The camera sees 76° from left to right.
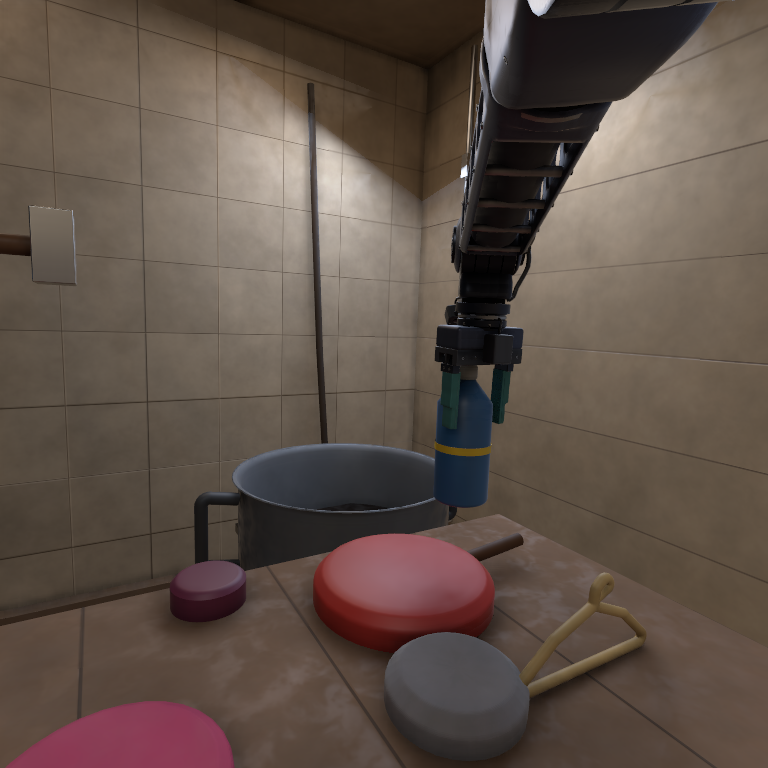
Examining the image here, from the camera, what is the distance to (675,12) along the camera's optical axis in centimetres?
19.7

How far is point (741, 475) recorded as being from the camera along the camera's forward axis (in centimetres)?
130.7

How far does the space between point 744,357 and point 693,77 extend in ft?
2.626

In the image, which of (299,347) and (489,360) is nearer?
(489,360)

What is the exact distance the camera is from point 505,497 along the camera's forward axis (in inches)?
81.59

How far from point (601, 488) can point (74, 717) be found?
5.212 ft

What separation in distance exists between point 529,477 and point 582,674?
56.54 inches

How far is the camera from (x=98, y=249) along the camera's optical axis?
1.833m

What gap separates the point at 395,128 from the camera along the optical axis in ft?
7.840

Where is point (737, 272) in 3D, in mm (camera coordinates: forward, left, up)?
(1299, -937, 296)

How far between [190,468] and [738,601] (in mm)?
1962

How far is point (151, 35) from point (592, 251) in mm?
1804

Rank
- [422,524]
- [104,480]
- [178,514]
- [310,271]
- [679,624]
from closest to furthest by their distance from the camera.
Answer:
[679,624]
[422,524]
[104,480]
[178,514]
[310,271]

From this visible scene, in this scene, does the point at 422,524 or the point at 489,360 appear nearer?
the point at 489,360

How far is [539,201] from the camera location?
43.7 cm

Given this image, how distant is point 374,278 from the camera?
95.82 inches

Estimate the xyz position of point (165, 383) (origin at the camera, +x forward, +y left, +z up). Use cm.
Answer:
(200.8, 89.6, 0.2)

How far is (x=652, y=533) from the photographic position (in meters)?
1.523

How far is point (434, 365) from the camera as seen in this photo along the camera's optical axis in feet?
8.123

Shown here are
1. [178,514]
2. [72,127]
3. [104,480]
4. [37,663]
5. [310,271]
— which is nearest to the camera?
[37,663]

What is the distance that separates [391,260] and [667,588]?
5.860ft

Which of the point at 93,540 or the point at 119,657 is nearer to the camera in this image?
the point at 119,657

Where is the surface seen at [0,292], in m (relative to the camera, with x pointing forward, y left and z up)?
(1.703, 1.333, 0.318)
